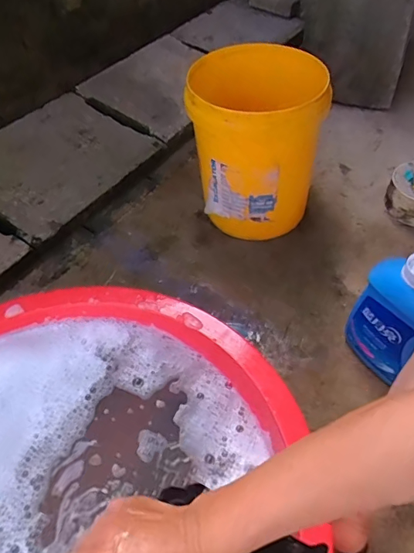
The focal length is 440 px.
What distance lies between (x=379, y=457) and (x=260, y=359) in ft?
1.336

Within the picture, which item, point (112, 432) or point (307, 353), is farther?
point (307, 353)

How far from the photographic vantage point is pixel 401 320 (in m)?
0.743

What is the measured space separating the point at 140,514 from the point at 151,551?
0.031 meters

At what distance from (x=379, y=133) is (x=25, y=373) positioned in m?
1.250

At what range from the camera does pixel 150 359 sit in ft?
2.569

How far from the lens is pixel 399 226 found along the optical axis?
1132 mm

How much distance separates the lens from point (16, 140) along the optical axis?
4.212 ft

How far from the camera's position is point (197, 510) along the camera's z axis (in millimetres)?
365

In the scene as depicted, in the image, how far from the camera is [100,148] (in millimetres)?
1298

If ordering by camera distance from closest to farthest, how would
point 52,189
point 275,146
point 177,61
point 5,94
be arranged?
point 275,146 < point 52,189 < point 5,94 < point 177,61

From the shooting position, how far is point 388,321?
30.30 inches

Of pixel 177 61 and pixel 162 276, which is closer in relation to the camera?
pixel 162 276

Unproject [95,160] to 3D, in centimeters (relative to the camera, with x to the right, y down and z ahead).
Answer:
(-31.8, -33.2, 126.6)

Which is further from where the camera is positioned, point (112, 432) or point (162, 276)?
point (162, 276)

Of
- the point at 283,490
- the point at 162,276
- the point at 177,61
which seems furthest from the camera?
the point at 177,61

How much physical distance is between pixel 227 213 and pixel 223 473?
1.949 ft

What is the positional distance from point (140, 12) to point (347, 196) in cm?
109.7

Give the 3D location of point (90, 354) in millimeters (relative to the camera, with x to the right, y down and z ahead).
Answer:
(-197, 131, 777)

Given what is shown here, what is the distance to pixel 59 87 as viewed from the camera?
1479 millimetres

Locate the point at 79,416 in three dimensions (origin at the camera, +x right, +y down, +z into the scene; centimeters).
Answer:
(-19.8, 21.8, 72.3)

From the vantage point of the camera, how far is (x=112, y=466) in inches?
26.86

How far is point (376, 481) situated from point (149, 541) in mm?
176
